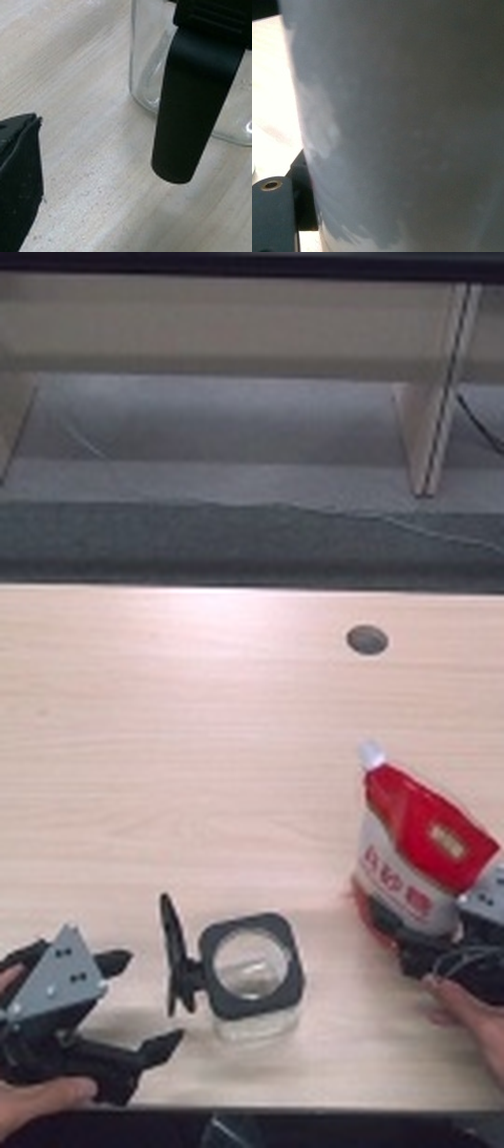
Say the depth of point [123, 14]. (in cm) -> roughly 21.5 cm
Find which of point [58, 200] and the jar located at [226, 84] lies farther from the camera. -> point [58, 200]
distance from camera to point [42, 232]? (in cm) -> roughly 14.7 cm
How far does the camera sit from point [86, 198]? (in cm) -> roughly 15.5 cm
